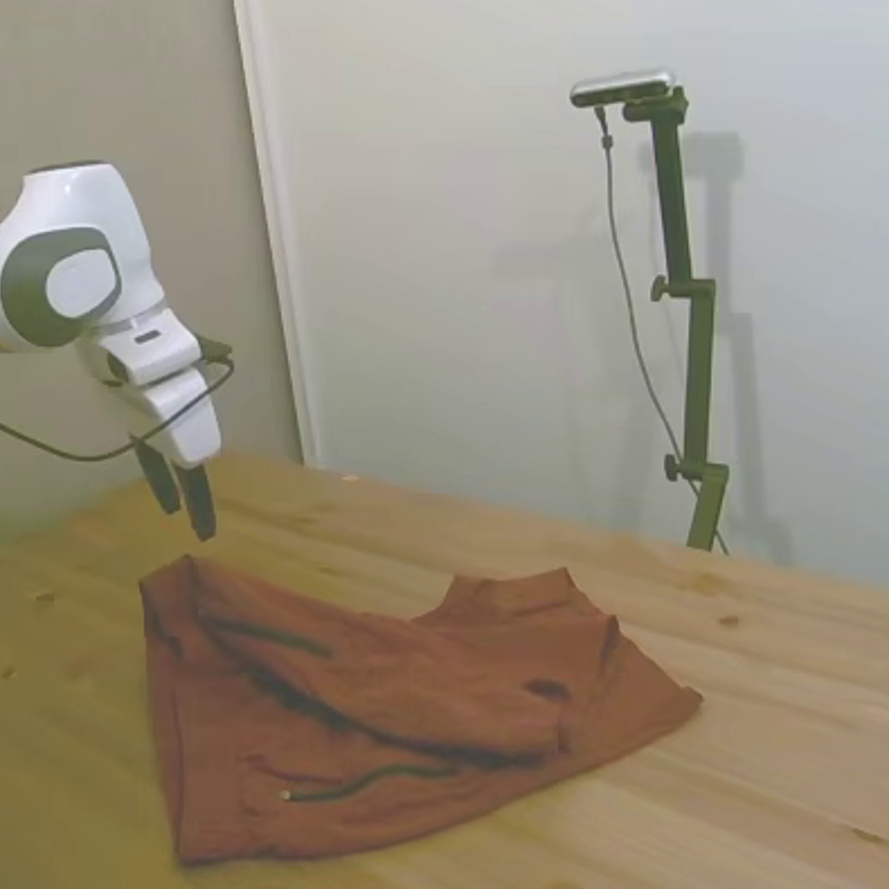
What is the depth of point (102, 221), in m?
0.703
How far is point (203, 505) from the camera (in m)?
0.799
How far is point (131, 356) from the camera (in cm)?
71.2
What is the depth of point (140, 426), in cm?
79.1
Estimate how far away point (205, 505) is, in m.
0.800
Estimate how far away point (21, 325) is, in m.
0.635
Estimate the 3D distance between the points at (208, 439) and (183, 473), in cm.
6.4
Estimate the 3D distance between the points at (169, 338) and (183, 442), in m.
0.086
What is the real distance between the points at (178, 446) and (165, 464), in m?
0.150
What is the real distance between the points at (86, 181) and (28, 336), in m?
0.137
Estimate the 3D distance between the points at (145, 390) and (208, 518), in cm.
15.9
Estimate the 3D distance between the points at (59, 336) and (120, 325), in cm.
8.1
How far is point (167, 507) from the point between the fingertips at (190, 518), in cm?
3.4
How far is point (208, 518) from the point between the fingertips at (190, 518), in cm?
4.5
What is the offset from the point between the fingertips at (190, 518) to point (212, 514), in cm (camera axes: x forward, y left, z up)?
-3.7, -2.7, 1.1
